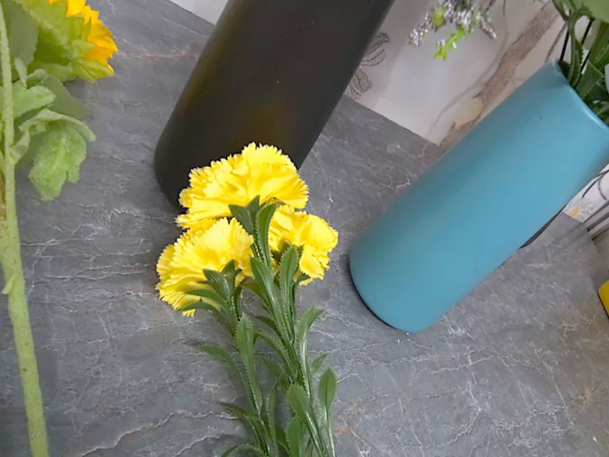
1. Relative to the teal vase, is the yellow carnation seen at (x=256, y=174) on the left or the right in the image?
left
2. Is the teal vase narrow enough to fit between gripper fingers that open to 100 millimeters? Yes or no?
Yes.
